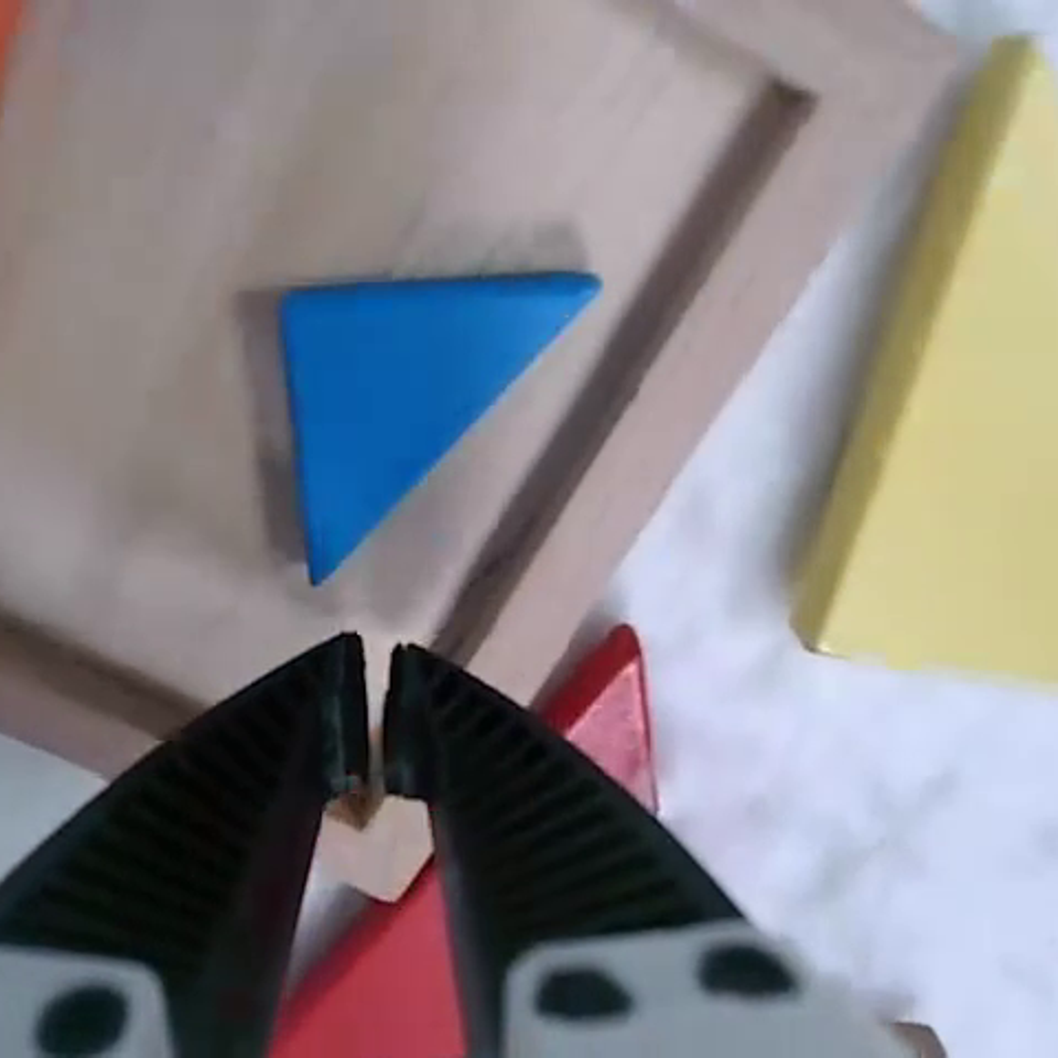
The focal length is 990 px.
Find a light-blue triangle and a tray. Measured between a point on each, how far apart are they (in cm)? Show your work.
Light-blue triangle: at (395, 386), depth ≈ 11.4 cm
Tray: at (724, 285), depth ≈ 11.0 cm
Gap in the image plane ≈ 3.8 cm
Depth gap = 11.4 - 11.0 = 0.4 cm
Distance = sqrt(gap in the image plane^2 + depth gap^2) = sqrt(3.8^2 + 0.4^2) = 3.8 cm
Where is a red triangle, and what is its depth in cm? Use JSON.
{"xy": [389, 984], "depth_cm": 15.0}
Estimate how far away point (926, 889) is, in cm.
15.0
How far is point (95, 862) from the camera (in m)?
0.089
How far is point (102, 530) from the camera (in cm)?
12.9
